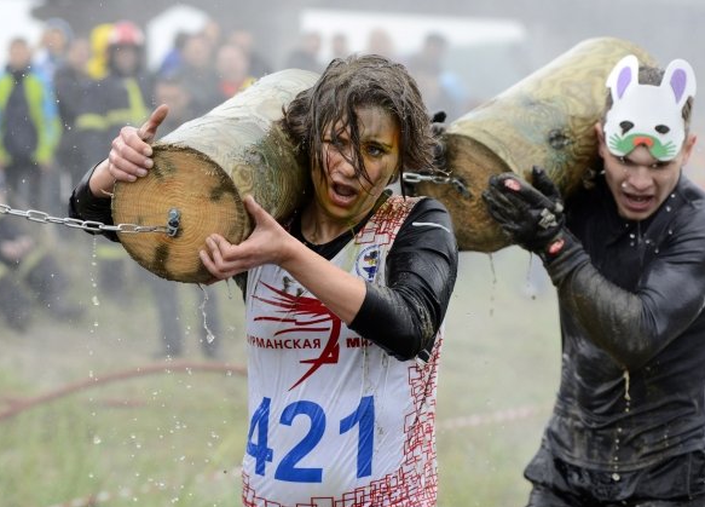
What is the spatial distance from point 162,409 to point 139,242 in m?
8.90

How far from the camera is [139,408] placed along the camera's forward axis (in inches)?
578

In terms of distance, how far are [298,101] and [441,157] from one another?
1.24 meters

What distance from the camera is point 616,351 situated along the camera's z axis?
745 cm

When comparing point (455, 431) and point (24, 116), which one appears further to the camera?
point (24, 116)

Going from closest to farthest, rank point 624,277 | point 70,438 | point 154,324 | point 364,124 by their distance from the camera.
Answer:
point 364,124
point 624,277
point 70,438
point 154,324

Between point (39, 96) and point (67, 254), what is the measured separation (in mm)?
1821

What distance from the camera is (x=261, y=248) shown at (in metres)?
5.64

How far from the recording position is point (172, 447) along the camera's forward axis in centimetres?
1355

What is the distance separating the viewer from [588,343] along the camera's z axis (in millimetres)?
8133

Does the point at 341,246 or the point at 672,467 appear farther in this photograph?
the point at 672,467

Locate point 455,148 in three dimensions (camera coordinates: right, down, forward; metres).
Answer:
(0.31, -0.31, 7.60)

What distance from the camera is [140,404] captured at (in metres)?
14.7

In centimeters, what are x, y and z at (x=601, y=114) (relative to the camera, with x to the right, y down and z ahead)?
(78, -44, 801)

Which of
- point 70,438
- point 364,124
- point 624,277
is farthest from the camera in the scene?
point 70,438

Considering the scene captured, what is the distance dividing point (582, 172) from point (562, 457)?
955mm

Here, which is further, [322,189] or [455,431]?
[455,431]

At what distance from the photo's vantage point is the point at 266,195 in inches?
243

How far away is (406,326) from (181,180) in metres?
0.69

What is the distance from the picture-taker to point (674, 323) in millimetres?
7414

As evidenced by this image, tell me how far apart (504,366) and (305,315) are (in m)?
12.8

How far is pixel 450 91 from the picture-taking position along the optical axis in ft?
76.8

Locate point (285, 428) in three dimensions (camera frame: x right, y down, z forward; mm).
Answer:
(-167, 440, 6415)
